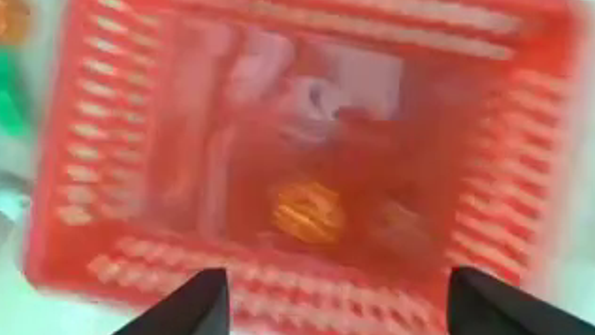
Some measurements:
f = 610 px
> what depth is the spot at pixel (85, 72) at
200 millimetres.
> How far does the orange trinket at (307, 211) lie from the point of view of this shot?
233 millimetres.
> What's the range from the camera to the spot at pixel (543, 10)?
185 millimetres.
> How far does the camera sit from the spot at pixel (213, 55)?
234 millimetres.
> Can you tell how far the spot at pixel (25, 189) is from the camera?
242 millimetres.
> Report the depth value at the spot at pixel (475, 119).
228 millimetres.
